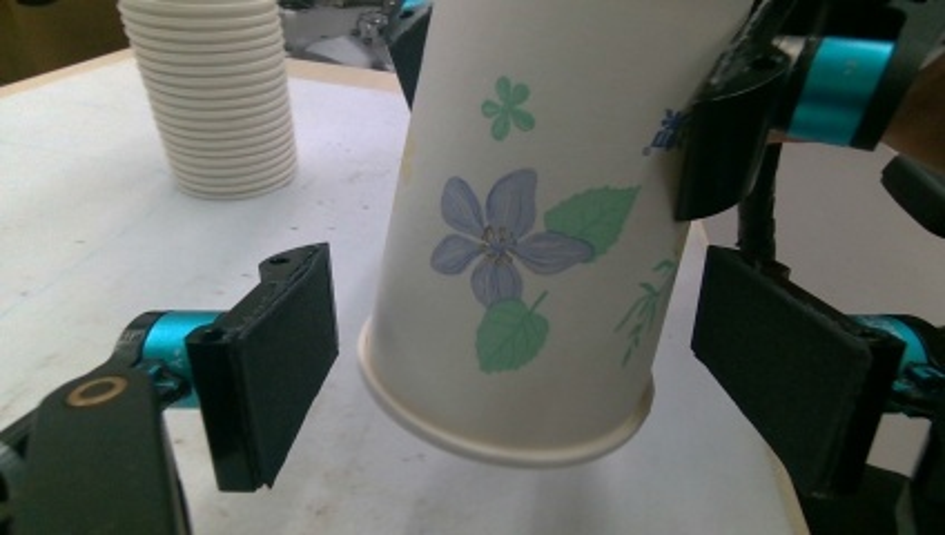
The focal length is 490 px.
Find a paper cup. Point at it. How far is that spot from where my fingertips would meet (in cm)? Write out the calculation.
Where the fingertips would meet: at (513, 299), depth ≈ 11.4 cm
Paper cup: at (509, 335), depth ≈ 8.8 cm
Forward = object depth − fingertip depth = 8.8 − 11.4 = -2.6 cm
Right of the fingertips ≈ -0.3 cm
Down from the fingertips ≈ 0.5 cm
Total distance = √(forward² + right² + down²) = √((-2.6)² + (-0.3)² + 0.5²) = 2.7 cm
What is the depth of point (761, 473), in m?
0.168
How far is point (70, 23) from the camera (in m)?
1.870
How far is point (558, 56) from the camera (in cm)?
7.1
